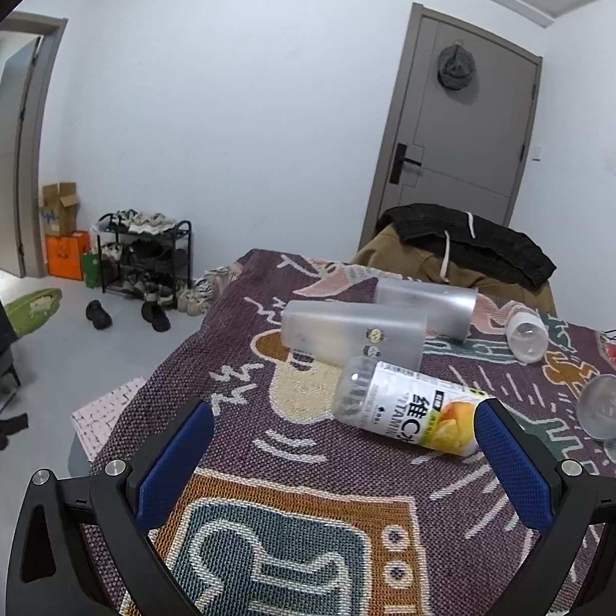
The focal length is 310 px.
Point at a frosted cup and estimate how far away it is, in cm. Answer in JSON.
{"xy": [334, 333], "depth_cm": 32.7}
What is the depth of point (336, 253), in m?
1.818
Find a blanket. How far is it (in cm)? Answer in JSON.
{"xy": [301, 511], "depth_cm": 18.1}
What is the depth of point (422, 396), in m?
0.237
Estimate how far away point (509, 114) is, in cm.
139.9
